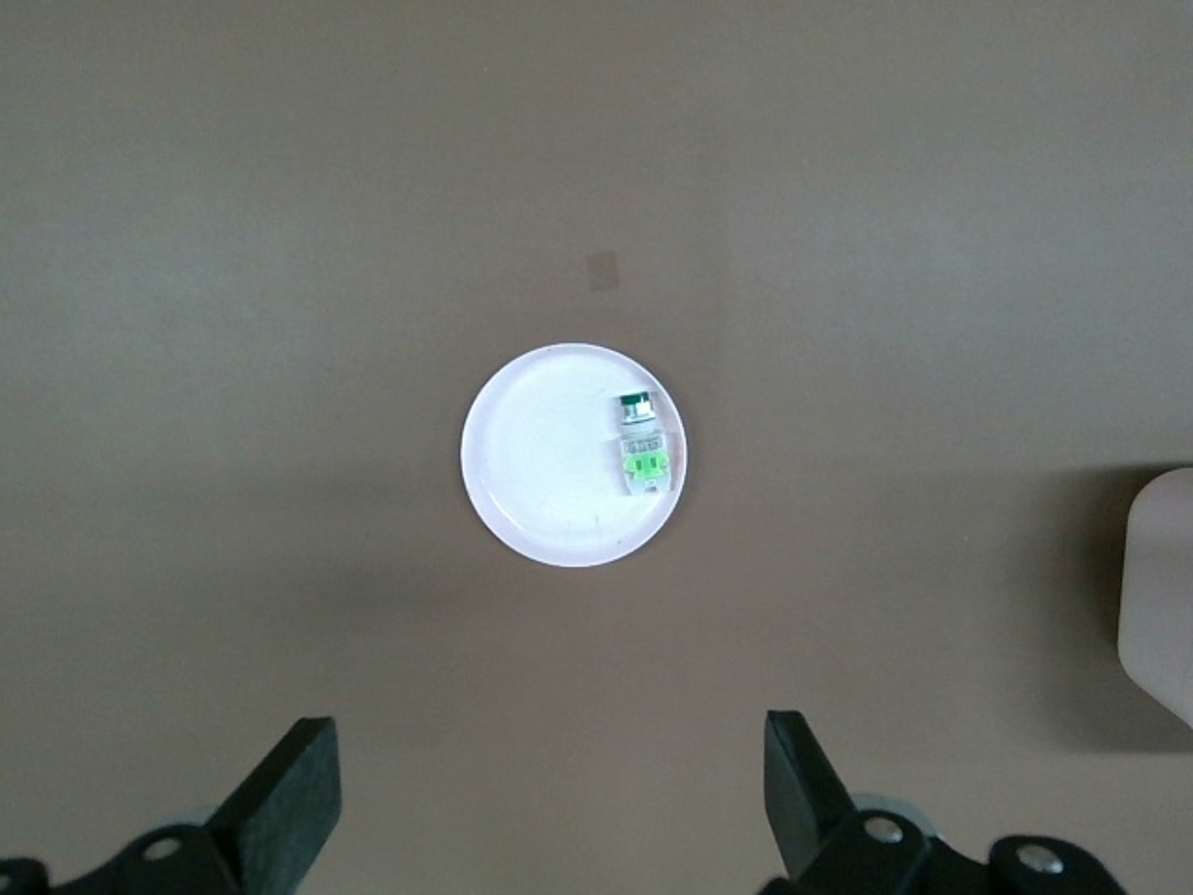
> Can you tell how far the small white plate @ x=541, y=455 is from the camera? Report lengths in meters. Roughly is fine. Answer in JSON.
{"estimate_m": 0.61}
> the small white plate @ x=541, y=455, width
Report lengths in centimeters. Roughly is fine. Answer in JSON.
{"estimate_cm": 18}
